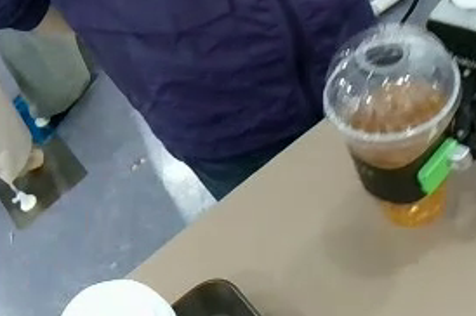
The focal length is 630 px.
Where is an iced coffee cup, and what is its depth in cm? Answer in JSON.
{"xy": [395, 84], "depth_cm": 40.8}
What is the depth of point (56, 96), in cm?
202.7
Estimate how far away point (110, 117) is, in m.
2.065
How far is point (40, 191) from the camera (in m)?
1.975
